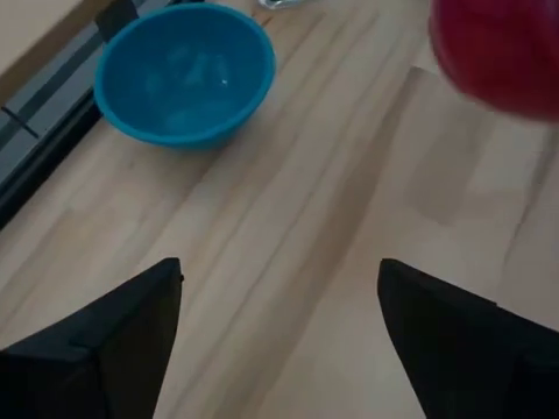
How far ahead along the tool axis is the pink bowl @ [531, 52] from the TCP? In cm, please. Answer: Looking down the gripper's axis, the fingertips are behind the pink bowl @ [531, 52] by 2.9 centimetres.
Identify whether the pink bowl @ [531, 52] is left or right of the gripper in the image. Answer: From the hand's current position, the pink bowl @ [531, 52] is to the right.
